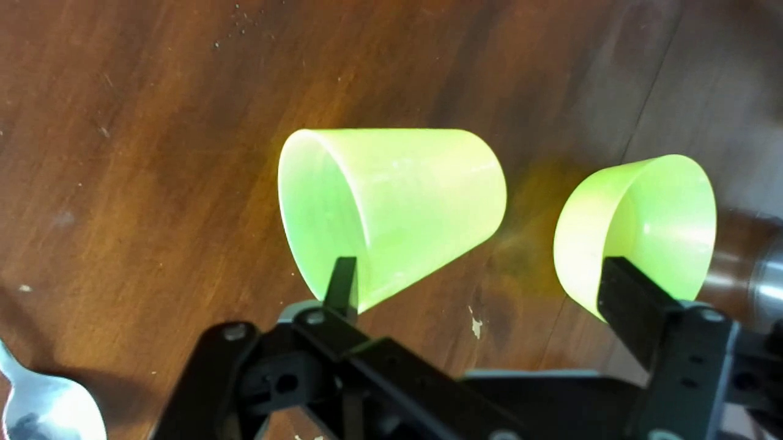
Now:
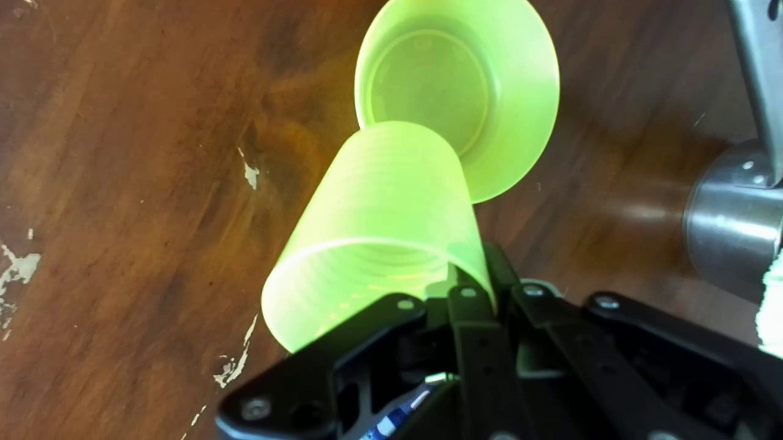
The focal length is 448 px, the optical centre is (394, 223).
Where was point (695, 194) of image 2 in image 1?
[756, 267]
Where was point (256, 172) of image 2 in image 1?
[480, 324]
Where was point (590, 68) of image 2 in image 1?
hidden
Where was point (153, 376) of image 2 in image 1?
out of view
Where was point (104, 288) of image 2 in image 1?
out of view
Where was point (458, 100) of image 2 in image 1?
[615, 230]
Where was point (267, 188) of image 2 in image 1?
[486, 336]
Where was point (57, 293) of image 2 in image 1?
out of view
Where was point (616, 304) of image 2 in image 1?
on the gripper
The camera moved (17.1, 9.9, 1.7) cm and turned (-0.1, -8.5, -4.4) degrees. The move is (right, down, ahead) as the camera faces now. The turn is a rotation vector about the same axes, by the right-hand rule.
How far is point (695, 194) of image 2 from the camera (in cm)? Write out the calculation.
In image 1: (756, 267)
Lens distortion: small
With the camera's turn undone = (756, 267) rotated by (0.1, 8.5, 4.4) degrees = (876, 307)
Parallax in x = 876 - 695 = 181 px
Pixels from centre = 876 - 394 = 482 px
Depth = (focal length * move right - pixels from centre * move ahead) / parallax = (448 * 17.1 - 482 * 1.7) / 181 = (7660.8 - 819.4) / 181 = 6841.4 / 181 = 37.8 cm
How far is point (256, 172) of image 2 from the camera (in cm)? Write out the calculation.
In image 1: (480, 324)
Lens distortion: small
With the camera's turn undone = (480, 324) rotated by (0.1, 8.5, 4.4) degrees = (543, 336)
Parallax in x = 543 - 256 = 287 px
Pixels from centre = 543 - 394 = 149 px
Depth = (focal length * move right - pixels from centre * move ahead) / parallax = (448 * 17.1 - 149 * 1.7) / 287 = (7660.8 - 253.3) / 287 = 7407.5 / 287 = 25.8 cm
